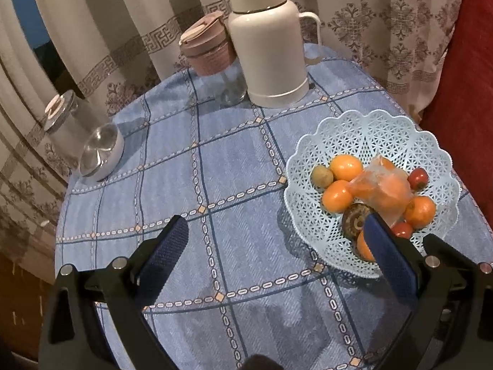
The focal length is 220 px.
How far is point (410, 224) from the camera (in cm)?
20.7
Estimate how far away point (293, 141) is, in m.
0.343
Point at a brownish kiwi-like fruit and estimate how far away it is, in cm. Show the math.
Pixel: (321, 175)
Endpoints: (312, 168), (329, 185)
Size in the image = sqrt((329 - 312)^2 + (185 - 168)^2) = 24 px
Real size ≈ 2.9 cm
Distance from the camera = focal length * real size / size in the image = 220 * 2.9 / 24 = 26.6 cm
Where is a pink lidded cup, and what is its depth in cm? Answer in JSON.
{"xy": [206, 45], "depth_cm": 30.7}
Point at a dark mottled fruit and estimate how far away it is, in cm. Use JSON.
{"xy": [355, 219], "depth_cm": 23.0}
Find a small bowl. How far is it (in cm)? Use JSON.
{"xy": [101, 150], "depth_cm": 40.0}
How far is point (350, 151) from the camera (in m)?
0.302
